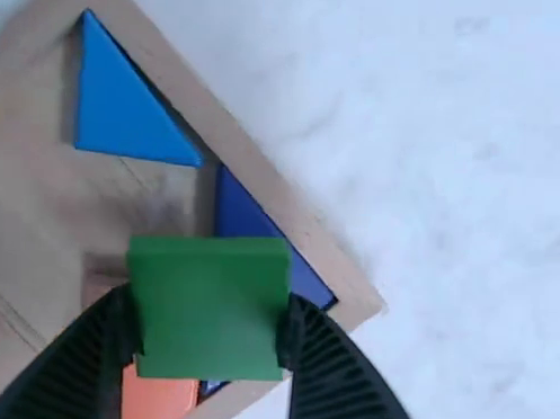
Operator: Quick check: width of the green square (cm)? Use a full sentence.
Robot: Side to side, the width of the green square is about 3.6 cm.
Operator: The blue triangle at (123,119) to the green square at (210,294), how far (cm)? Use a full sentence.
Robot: The blue triangle at (123,119) and the green square at (210,294) sit about 4.8 cm from each other.
